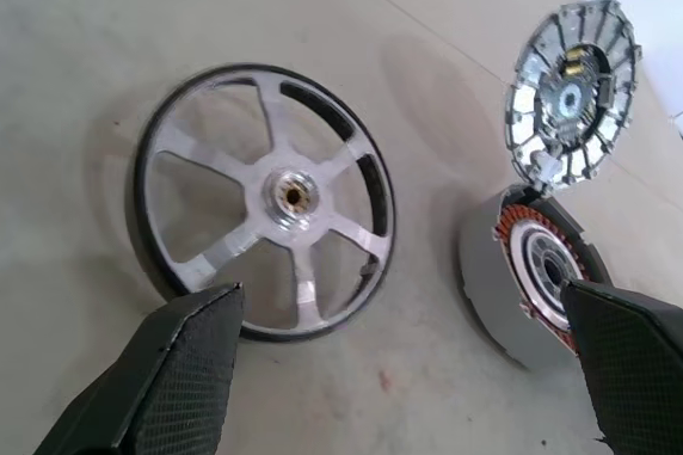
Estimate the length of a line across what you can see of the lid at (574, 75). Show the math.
True size ≈ 8.9 cm
Edges: (551, 191), (589, 2)
Size in pixels = √((589 - 551)² + (191 - 2)²) = 193 px
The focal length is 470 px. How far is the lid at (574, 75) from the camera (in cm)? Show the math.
Distance = focal length · true size / size in pixels = 470 · 8.9 / 193 = 21.7 cm
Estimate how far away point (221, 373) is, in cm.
8.7
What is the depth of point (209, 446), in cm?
7.9
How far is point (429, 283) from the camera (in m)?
0.203
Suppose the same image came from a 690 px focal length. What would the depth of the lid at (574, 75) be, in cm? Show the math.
Distance = focal length · true size / size in pixels = 690 · 8.9 / 193 = 31.8 cm
